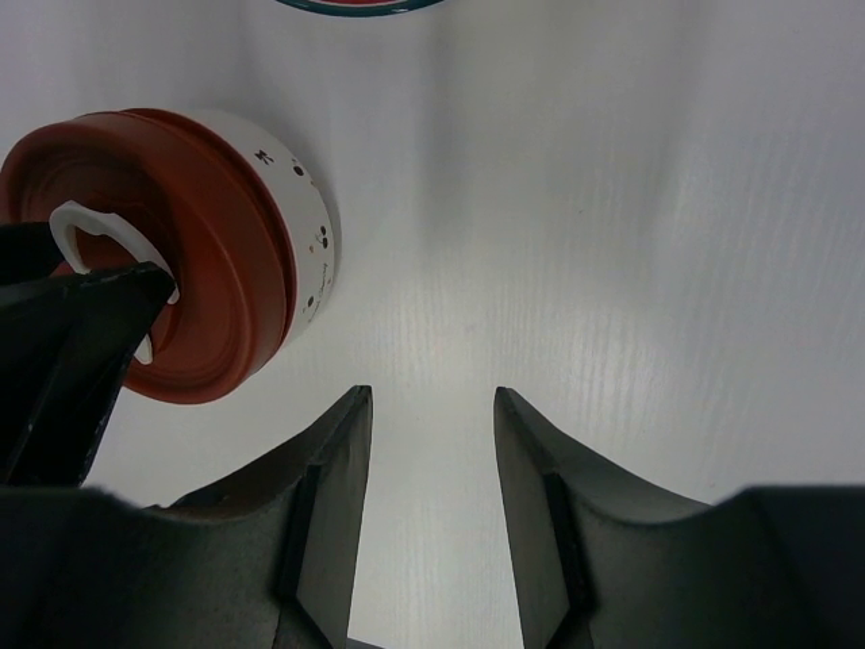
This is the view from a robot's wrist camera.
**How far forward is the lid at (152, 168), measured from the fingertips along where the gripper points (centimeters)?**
7.2 centimeters

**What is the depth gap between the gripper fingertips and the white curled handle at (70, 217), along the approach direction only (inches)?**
2.5 inches

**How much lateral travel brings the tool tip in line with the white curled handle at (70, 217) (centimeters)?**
Left by 12.4 centimeters

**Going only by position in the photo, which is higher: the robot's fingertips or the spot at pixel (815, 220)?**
The spot at pixel (815, 220)

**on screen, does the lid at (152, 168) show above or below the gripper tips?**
Above

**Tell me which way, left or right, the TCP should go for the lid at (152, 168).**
Left

